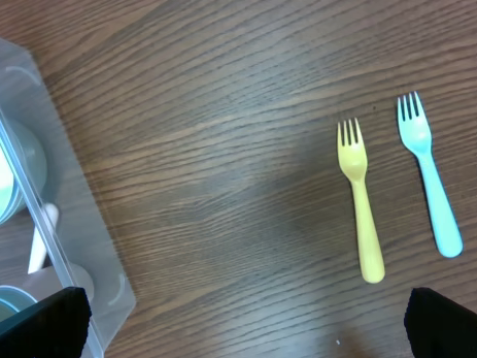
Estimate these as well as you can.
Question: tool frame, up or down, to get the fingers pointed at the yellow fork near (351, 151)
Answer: down

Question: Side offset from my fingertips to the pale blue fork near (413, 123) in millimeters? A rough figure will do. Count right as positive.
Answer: 152

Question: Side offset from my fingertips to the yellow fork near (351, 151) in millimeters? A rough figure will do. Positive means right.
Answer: 100

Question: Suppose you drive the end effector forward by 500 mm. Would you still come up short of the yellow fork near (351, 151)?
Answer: no

